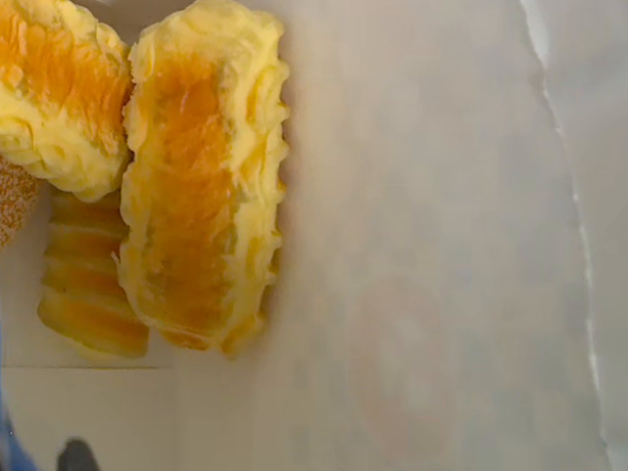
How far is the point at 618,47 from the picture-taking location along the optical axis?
16.9 centimetres

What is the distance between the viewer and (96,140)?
10.49 inches

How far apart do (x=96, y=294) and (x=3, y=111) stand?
9.6 centimetres

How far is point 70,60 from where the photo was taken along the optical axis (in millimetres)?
252

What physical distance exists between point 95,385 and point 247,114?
15.3cm

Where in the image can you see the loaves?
(202,174)

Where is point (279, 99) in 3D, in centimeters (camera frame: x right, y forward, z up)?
(-1.3, 27.4, 4.9)

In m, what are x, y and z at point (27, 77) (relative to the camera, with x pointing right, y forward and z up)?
(-0.106, 0.237, 0.055)

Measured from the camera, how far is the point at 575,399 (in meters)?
0.189

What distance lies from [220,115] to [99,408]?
156 millimetres

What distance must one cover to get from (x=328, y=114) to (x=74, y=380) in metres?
0.173

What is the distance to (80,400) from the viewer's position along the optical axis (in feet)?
1.053

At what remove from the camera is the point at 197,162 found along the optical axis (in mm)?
260

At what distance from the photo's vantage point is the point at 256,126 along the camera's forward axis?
0.862 ft

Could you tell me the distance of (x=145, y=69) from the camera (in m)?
0.267
